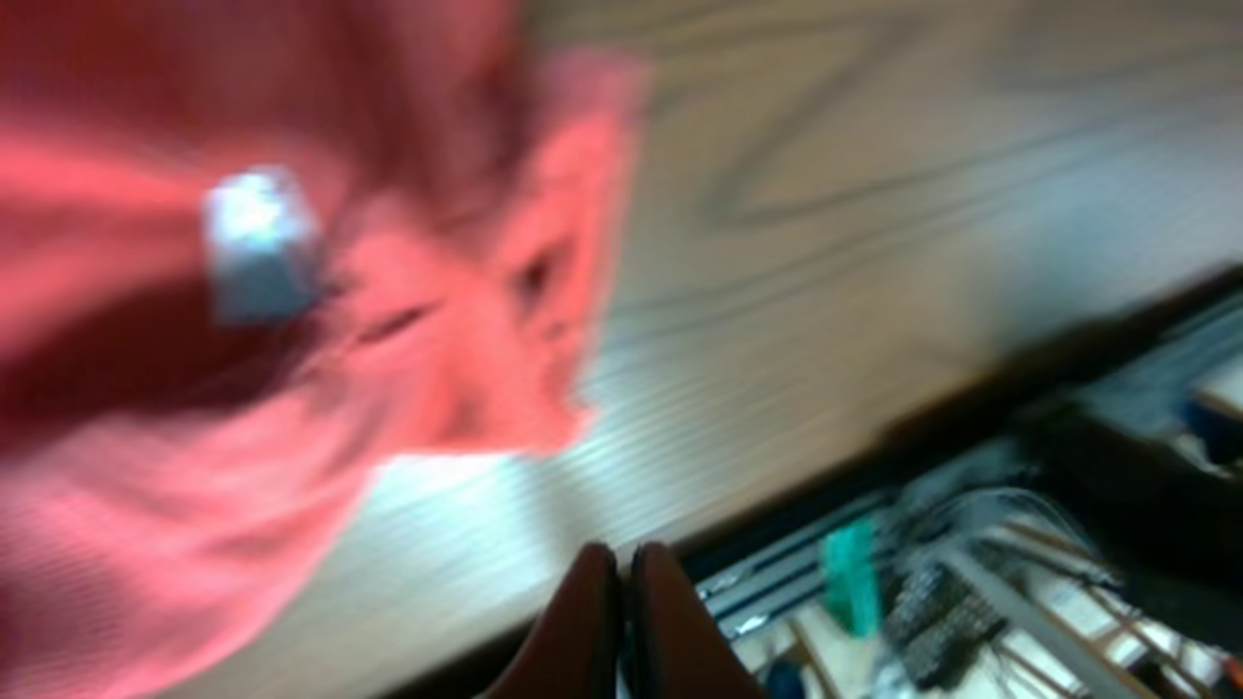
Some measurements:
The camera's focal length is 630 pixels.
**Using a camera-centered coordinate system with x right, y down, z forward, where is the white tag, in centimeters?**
(-8.2, -2.8, 14.0)

